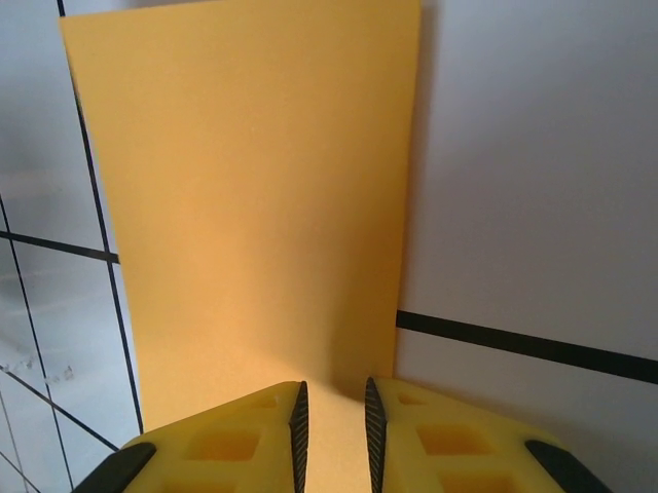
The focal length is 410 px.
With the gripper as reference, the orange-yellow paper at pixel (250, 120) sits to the left.
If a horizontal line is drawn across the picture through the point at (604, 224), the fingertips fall below it.
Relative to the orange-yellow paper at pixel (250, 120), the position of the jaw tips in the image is lower.
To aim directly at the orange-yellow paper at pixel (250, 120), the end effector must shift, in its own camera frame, up.
